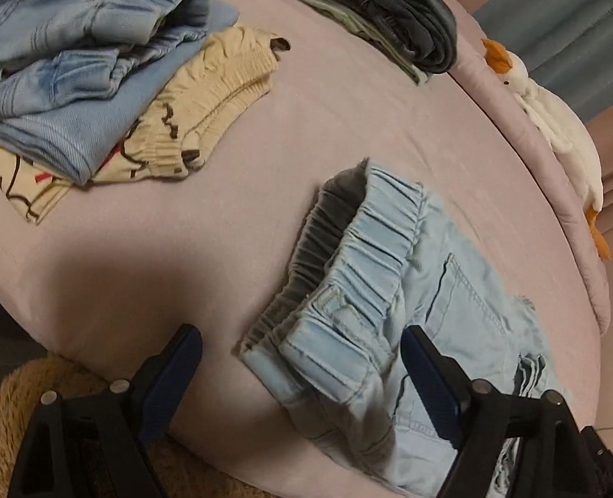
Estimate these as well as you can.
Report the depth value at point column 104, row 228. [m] The depth of point column 104, row 228 is 0.101 meters.
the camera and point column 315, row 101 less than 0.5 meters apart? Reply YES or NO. YES.
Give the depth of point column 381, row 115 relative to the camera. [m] From the lens, point column 381, row 115 is about 0.232 meters away.
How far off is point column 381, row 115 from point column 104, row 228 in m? Going straight from point column 104, row 228 to point column 381, row 115 covers 0.235 meters.
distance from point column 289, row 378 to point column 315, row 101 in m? Taking depth into account, point column 289, row 378 and point column 315, row 101 are 0.189 meters apart.
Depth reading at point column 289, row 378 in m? Looking through the camera, point column 289, row 378 is about 0.106 meters away.
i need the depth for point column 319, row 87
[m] Point column 319, row 87 lies at roughly 0.205 meters from the camera.
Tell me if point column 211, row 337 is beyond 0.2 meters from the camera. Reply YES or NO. NO.
